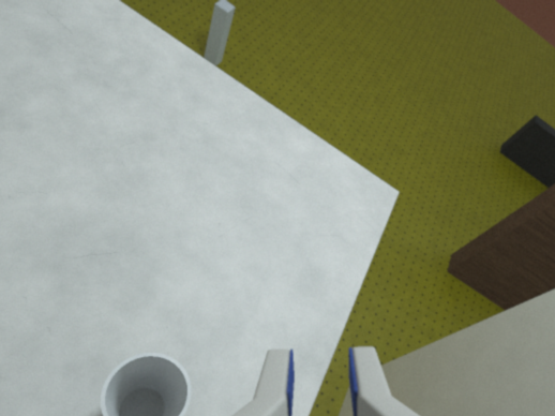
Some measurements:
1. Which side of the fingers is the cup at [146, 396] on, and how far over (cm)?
It comes to 17.1 cm to the left.
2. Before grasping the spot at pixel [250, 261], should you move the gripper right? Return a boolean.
False
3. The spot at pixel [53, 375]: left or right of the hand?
That's left.
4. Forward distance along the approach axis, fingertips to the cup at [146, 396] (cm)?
19.2 cm forward.
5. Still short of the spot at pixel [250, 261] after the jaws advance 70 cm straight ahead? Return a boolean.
False
